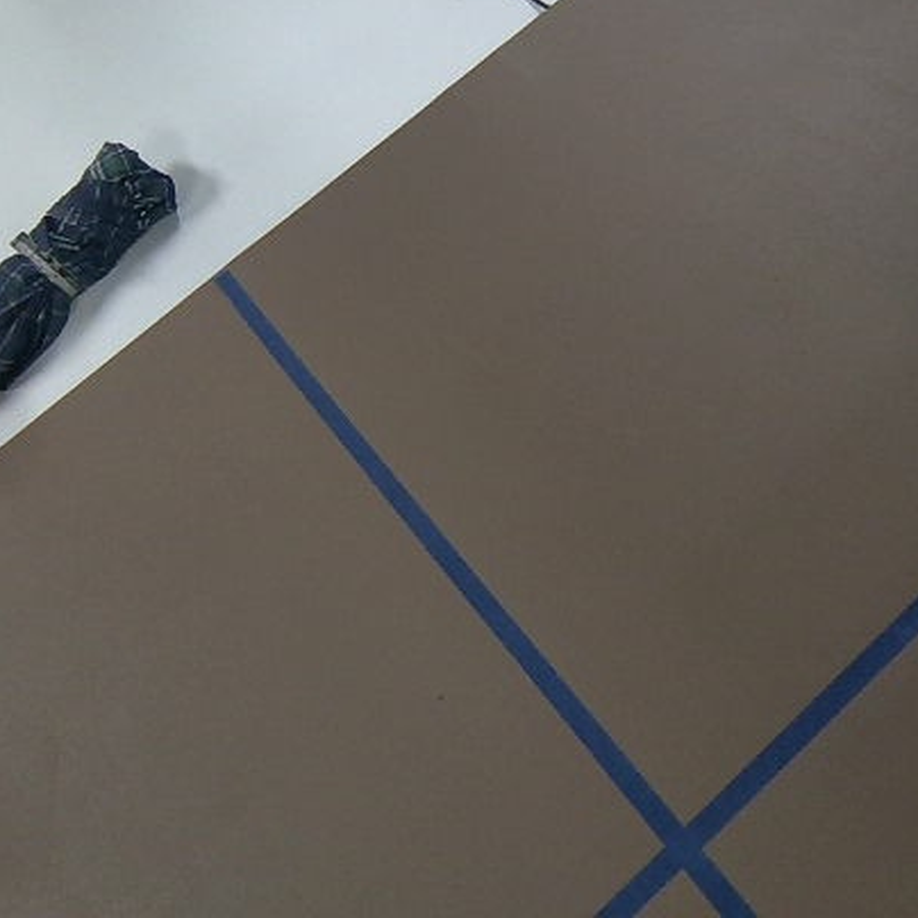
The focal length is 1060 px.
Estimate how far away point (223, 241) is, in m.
0.761
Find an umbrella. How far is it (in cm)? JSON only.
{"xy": [12, 316], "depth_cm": 72.7}
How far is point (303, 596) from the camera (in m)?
0.493
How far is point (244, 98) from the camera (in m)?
0.831
